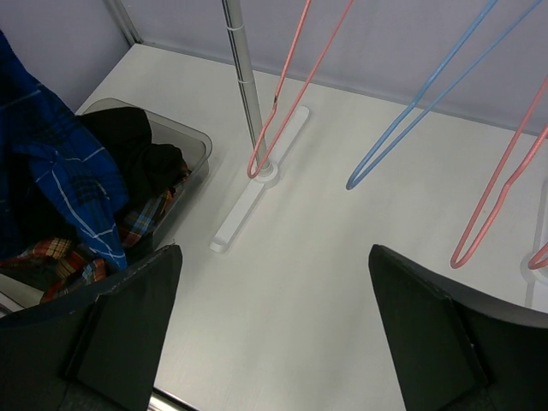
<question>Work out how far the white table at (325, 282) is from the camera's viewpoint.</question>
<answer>57.7 cm</answer>
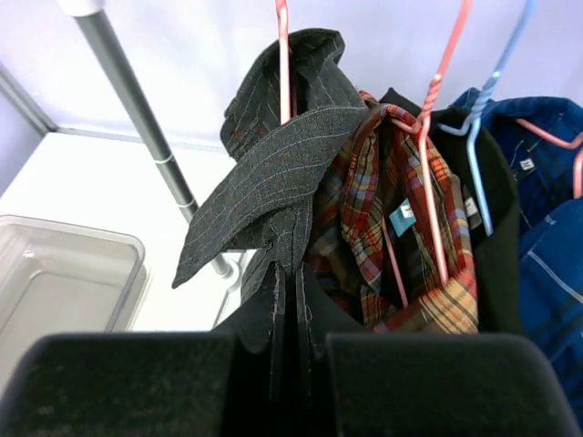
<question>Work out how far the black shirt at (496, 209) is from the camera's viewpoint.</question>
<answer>21.2 cm</answer>
